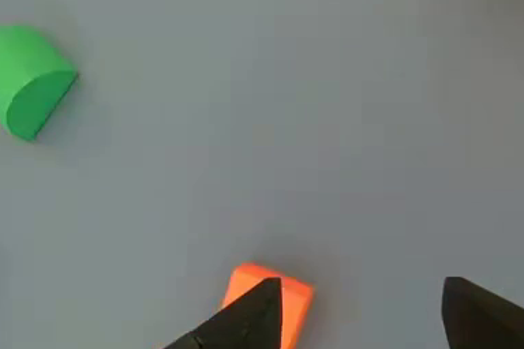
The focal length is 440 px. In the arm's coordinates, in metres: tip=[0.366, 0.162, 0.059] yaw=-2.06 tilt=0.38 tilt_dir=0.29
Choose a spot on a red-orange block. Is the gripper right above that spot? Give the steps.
Red-orange block: at (294, 312)
Going straight down, the gripper lands at: (387, 258)
Offset right in the image: about -0.032 m
Offset up in the image: about -0.019 m
Image right, in the arm's axes = (cos(yaw), sin(yaw)) = (cos(-2.06), sin(-2.06)) = (-0.470, -0.883)
Image up, in the arm's axes = (-sin(yaw), cos(yaw)) = (0.883, -0.470)
Move = offset right * image right + offset up * image up = -0.032 * (-0.470, -0.883) + (-0.019) * (0.883, -0.470) = (-0.002, 0.037) m
Target = tip + move = (0.366, 0.162) + (-0.002, 0.037) = (0.364, 0.199) m
Length of the move = sqrt((-0.002)^2 + 0.037^2) = 0.037 m
Lined up (within 0.02 m)? 0.037 >= 0.02, so no
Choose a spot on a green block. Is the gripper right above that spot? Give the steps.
Green block: at (15, 77)
Going straight down, the gripper lands at: (387, 258)
Offset right in the image: about -0.137 m
Offset up in the image: about 0.068 m
Image right, in the arm's axes = (cos(yaw), sin(yaw)) = (cos(-2.06), sin(-2.06)) = (-0.470, -0.883)
Image up, in the arm's axes = (-sin(yaw), cos(yaw)) = (0.883, -0.470)
Move = offset right * image right + offset up * image up = -0.137 * (-0.470, -0.883) + 0.068 * (0.883, -0.470) = (0.124, 0.089) m
Target = tip + move = (0.366, 0.162) + (0.124, 0.089) = (0.490, 0.251) m
Length of the move = sqrt(0.124^2 + 0.089^2) = 0.153 m
Lined up (within 0.02 m)? 0.153 >= 0.02, so no
